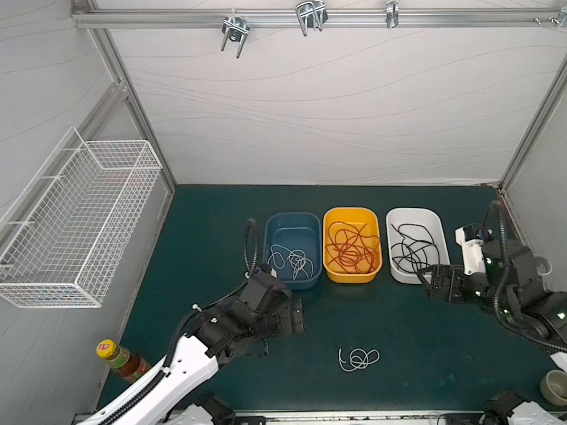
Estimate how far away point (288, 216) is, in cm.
106.8
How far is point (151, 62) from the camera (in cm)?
91.6
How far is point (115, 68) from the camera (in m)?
0.903
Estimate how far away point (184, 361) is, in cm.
49.1
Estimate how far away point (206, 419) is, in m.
0.628
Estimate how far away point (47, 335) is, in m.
0.704
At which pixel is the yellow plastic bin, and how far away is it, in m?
(353, 237), 1.083 m
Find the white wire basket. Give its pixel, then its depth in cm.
(60, 244), 68.6 cm
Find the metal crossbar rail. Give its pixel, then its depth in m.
(81, 18), 0.786 m
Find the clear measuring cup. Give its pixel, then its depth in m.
(540, 261), 0.823 m
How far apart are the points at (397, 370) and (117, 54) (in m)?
1.054
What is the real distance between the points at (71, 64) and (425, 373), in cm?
106.7
